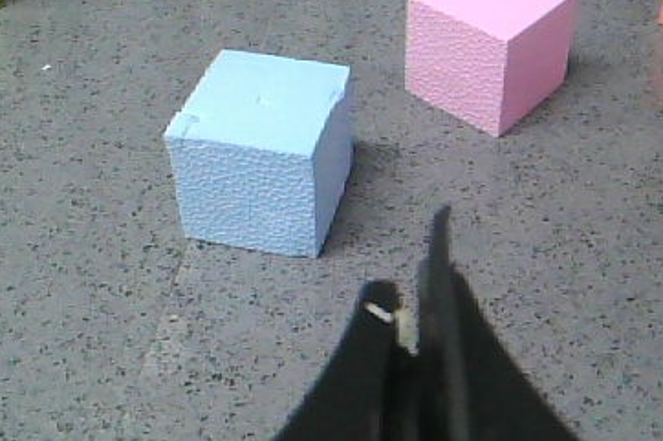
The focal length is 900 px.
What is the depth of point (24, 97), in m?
0.464
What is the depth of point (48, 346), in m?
0.345
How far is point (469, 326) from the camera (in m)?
0.098
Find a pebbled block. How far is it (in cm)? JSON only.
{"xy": [260, 139], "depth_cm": 35.3}
